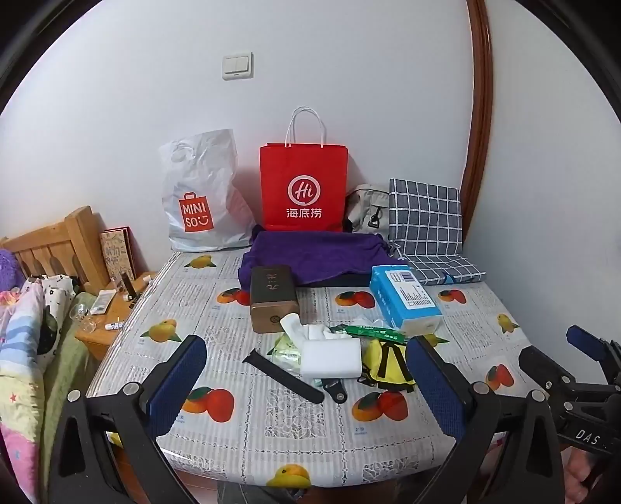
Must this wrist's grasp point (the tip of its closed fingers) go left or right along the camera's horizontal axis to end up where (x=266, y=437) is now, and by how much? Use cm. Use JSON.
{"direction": "left", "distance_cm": 5.1}

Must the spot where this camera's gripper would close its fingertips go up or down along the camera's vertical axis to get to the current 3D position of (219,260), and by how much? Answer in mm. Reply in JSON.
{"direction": "up", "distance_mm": 58}

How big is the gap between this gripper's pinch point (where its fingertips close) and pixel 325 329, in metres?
0.246

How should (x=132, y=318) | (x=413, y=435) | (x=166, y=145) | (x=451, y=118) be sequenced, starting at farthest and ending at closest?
1. (x=451, y=118)
2. (x=166, y=145)
3. (x=132, y=318)
4. (x=413, y=435)

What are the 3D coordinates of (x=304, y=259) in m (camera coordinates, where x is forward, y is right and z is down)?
(0.600, -0.007, -0.024)

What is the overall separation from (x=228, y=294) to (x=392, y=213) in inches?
17.94

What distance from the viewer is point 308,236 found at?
66.3 centimetres

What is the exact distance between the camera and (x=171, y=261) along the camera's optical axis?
1.901 ft

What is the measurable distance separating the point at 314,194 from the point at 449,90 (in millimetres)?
618

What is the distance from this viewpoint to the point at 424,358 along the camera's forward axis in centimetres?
8.6

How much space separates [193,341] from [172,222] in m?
0.590

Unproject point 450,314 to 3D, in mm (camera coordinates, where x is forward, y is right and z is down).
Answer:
(444, 312, 98)

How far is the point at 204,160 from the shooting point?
475 mm

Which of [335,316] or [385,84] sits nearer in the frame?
[335,316]

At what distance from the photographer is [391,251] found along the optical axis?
24.16 inches

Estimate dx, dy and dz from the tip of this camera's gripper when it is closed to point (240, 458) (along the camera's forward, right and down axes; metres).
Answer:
(0.087, -0.082, 0.199)

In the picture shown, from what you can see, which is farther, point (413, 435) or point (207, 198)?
point (207, 198)

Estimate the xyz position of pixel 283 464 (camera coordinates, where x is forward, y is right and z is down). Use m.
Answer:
(0.216, -0.028, 0.236)

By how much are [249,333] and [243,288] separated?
0.390 ft

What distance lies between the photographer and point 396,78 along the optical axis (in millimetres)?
516

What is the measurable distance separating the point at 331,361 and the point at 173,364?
0.810 ft

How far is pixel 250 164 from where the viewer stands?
2.156ft

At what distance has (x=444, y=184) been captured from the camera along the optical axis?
0.723m

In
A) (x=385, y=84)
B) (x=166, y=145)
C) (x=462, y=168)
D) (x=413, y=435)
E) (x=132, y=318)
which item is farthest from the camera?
(x=462, y=168)

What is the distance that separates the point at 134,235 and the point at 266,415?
0.845 meters

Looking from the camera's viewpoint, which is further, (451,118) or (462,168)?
(462,168)

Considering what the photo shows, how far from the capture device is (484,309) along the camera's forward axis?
0.457 m
